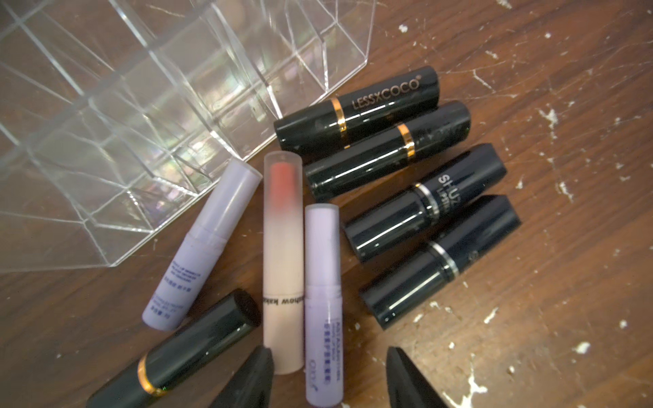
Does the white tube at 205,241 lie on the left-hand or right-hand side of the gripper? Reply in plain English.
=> Relative to my fingers, the white tube at 205,241 is on my left.
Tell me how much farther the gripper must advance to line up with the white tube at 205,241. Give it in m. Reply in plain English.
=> In the gripper's forward direction, the gap from the tips to the white tube at 205,241 measures 0.029 m.
